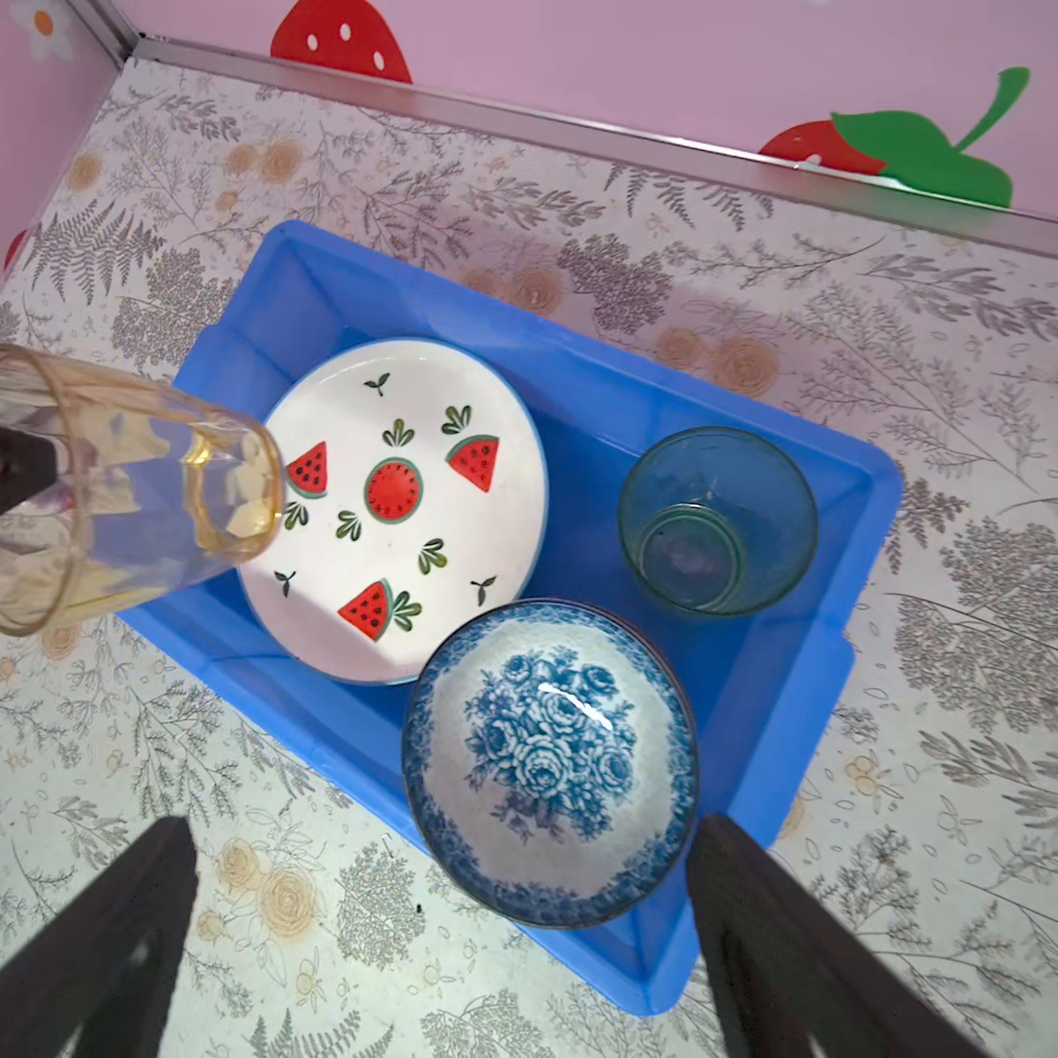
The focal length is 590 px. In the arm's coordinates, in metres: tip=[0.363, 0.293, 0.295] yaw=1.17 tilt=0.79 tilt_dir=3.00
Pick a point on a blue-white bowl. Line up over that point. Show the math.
Blue-white bowl: pixel (548, 721)
Where the gripper would land: (540, 755)
Error right in the image: about 0.005 m
Error up in the image: about 0.015 m
Image right, in the arm's axes = (cos(yaw), sin(yaw)) = (cos(1.17), sin(1.17)) = (0.390, 0.921)
Image up, in the arm's axes = (-sin(yaw), cos(yaw)) = (-0.921, 0.390)
Move = error right * image right + error up * image up = 0.005 * (0.390, 0.921) + 0.015 * (-0.921, 0.390) = (-0.012, 0.010) m
Target = tip + move = (0.363, 0.293) + (-0.012, 0.010) = (0.351, 0.303) m
Distance to move = sqrt((-0.012)^2 + 0.010^2) = 0.016 m
Lined up already (within 0.02 m)? 0.016 < 0.02, so yes
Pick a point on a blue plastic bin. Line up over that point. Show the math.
Blue plastic bin: pixel (324, 295)
Where the gripper would land: (540, 755)
Error right in the image: about -0.138 m
Error up in the image: about 0.279 m
Image right, in the arm's axes = (cos(yaw), sin(yaw)) = (cos(1.17), sin(1.17)) = (0.390, 0.921)
Image up, in the arm's axes = (-sin(yaw), cos(yaw)) = (-0.921, 0.390)
Move = error right * image right + error up * image up = -0.138 * (0.390, 0.921) + 0.279 * (-0.921, 0.390) = (-0.311, -0.018) m
Target = tip + move = (0.363, 0.293) + (-0.311, -0.018) = (0.052, 0.275) m
Distance to move = sqrt((-0.311)^2 + (-0.018)^2) = 0.312 m
Lined up already (within 0.02 m)? 0.312 >= 0.02, so no
